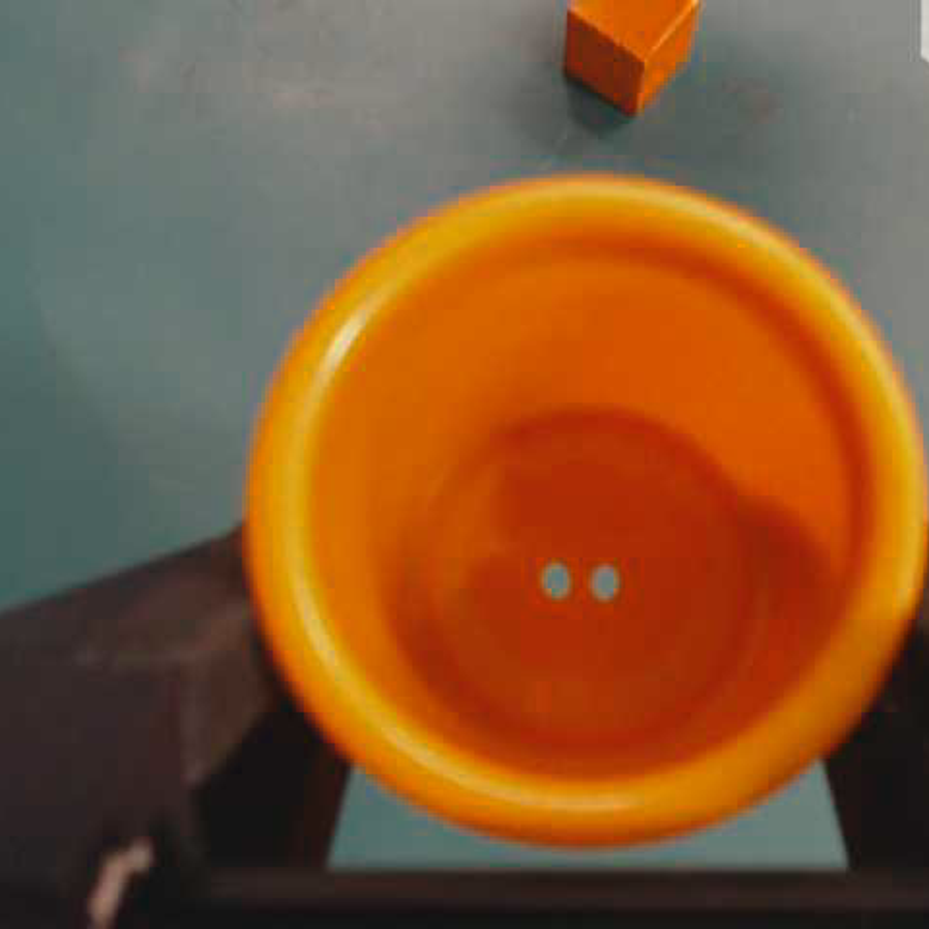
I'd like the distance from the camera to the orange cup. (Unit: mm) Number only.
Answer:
156
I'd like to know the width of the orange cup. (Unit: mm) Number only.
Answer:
57
